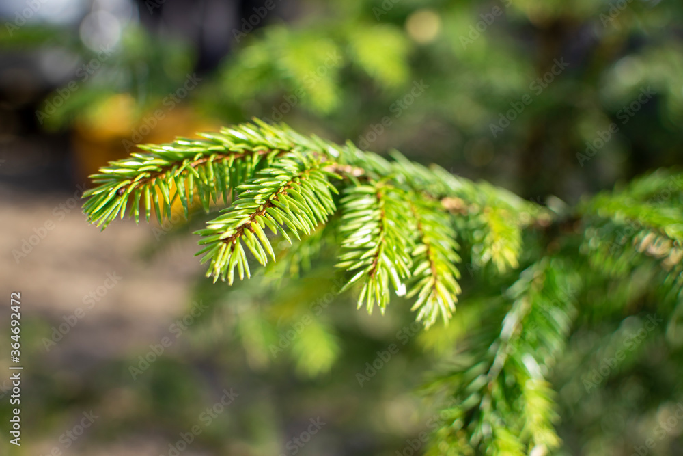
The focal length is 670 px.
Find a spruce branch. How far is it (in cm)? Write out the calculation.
Position in the image: (302, 202)
Endpoints: (100, 171), (517, 243)
Apparent size = sqrt((517 - 100)^2 + (243 - 171)^2) = 423 px
Actual size ≈ 20.0 cm
Depth = focal length * actual size / apparent size = 670 * 20.0 / 423 = 31.7 cm
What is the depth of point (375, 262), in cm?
30.2
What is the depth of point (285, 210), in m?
0.297
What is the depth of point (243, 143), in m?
0.321
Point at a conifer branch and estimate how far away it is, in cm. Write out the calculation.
Position in the image: (269, 208)
Endpoints: (202, 262), (324, 162)
Apparent size = sqrt((324 - 202)^2 + (262 - 162)^2) = 158 px
Actual size ≈ 7.0 cm
Depth = focal length * actual size / apparent size = 670 * 7.0 / 158 = 29.7 cm
